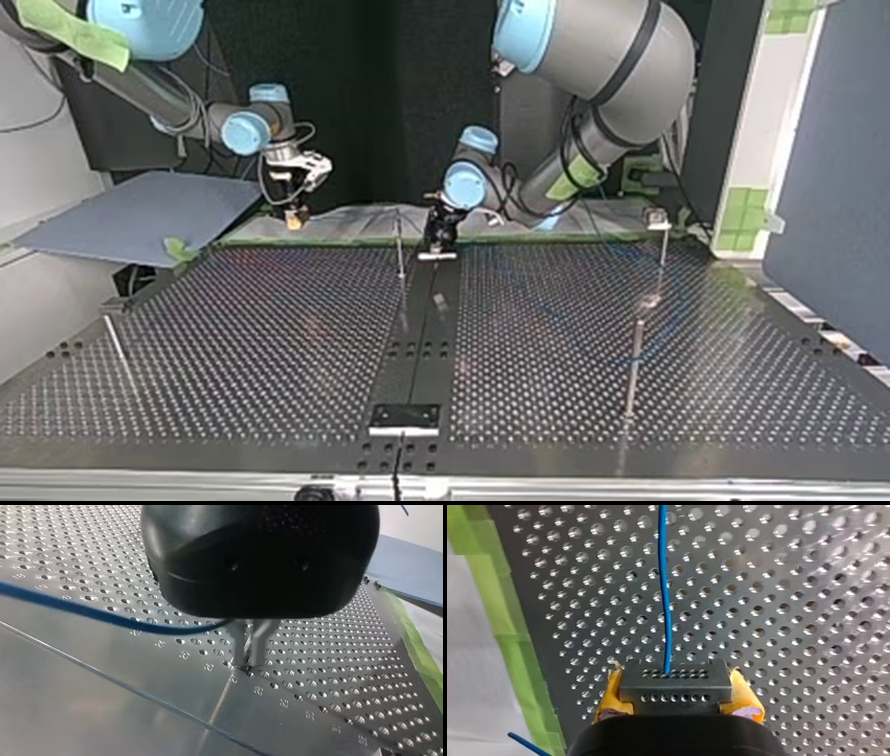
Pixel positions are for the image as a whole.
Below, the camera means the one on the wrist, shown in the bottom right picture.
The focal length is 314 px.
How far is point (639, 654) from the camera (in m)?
0.301
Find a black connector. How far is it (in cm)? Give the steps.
Pixel: (675, 686)
Edge pixels: (619, 688), (730, 686)
Size in pixels = √((730 - 619)² + (688 - 686)²) = 111 px
Real size ≈ 4.0 cm
Depth = focal length · real size / size in pixels = 314 · 4.0 / 111 = 11.3 cm
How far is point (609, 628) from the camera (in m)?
0.294
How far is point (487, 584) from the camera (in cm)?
29.8
